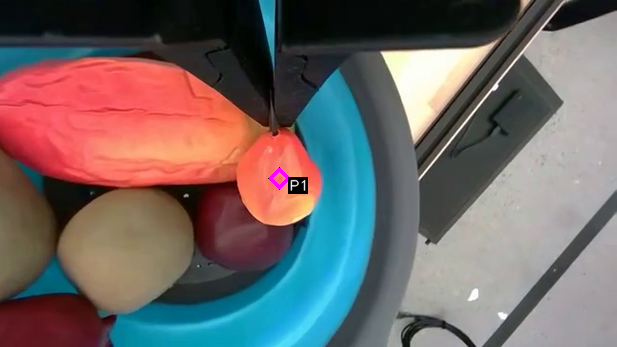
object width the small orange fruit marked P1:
2.9 centimeters
